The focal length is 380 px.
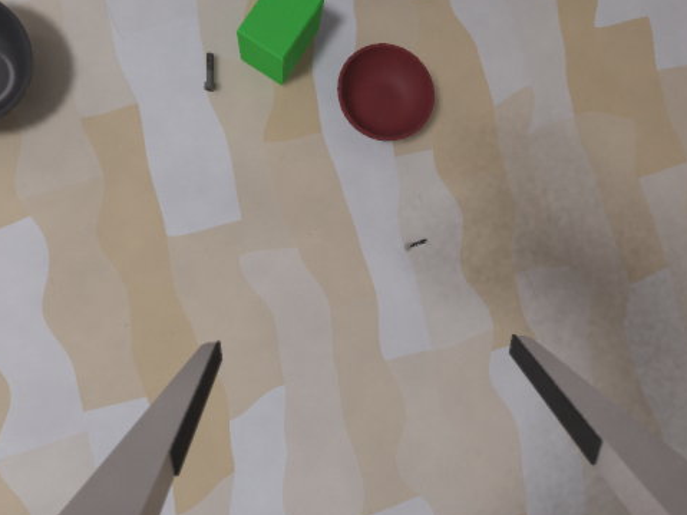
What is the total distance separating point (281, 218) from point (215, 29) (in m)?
0.170

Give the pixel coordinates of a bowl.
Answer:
(385, 92)

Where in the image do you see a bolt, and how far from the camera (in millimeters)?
[413,244], 334 millimeters

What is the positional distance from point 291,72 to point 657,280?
39.4 cm

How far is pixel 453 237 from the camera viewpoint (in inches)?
13.61

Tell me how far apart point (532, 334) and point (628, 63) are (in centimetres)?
28.6

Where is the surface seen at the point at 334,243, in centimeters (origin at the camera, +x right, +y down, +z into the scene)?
(-0.8, -1.3, 32.6)

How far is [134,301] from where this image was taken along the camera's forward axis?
0.296 m

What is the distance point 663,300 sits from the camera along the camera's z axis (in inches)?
15.07

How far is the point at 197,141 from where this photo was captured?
0.307 metres

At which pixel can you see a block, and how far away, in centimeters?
(280, 27), 27.8 centimeters

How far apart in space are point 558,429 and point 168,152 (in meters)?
0.413

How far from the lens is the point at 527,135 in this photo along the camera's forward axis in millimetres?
361

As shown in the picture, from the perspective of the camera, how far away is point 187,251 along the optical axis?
11.98 inches

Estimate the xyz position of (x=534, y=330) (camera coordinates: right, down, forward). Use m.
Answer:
(0.171, 0.065, 0.358)

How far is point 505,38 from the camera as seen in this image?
0.359m

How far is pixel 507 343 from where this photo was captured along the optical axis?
35.3cm
